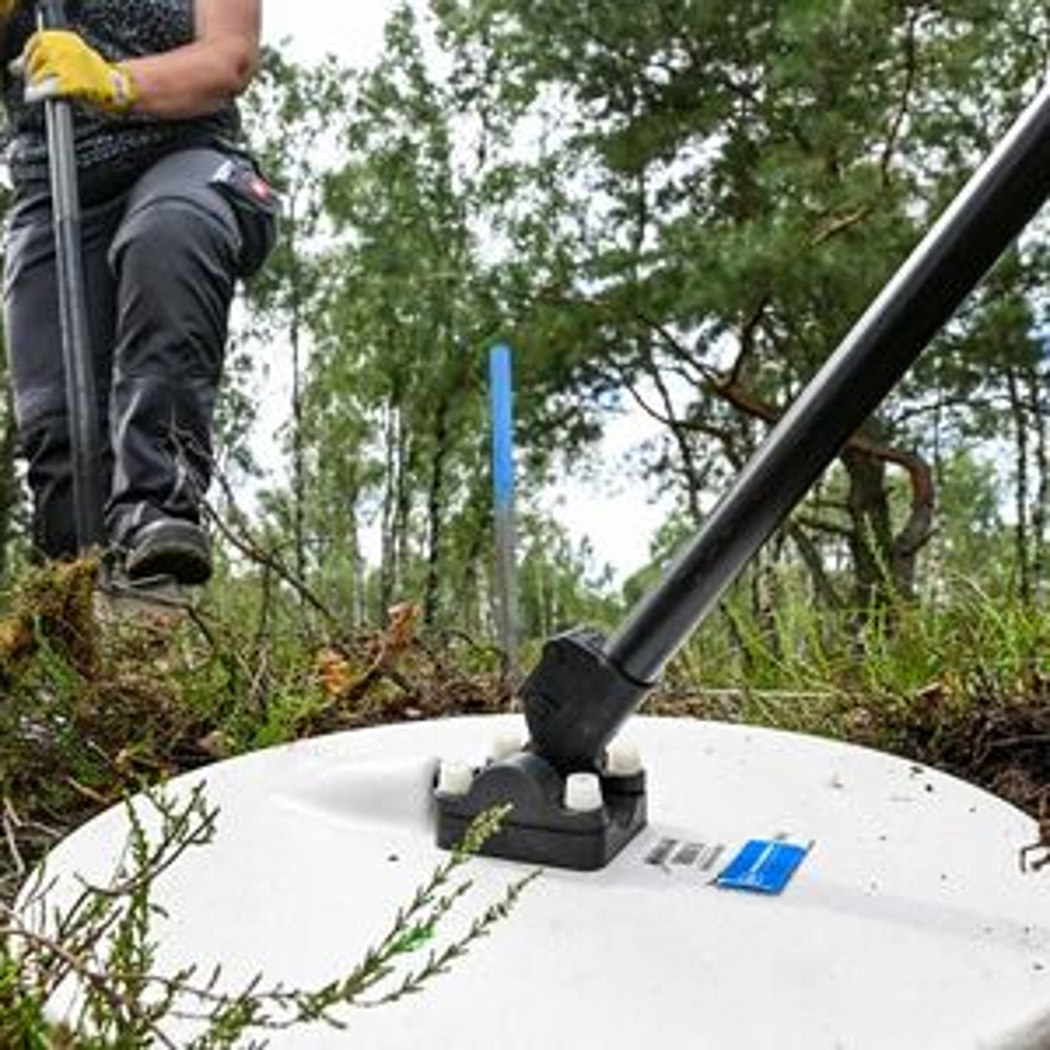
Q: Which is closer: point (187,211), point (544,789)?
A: point (544,789)
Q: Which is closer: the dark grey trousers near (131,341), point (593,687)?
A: point (593,687)
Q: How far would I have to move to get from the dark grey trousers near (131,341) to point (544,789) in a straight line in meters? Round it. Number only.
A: 2.0
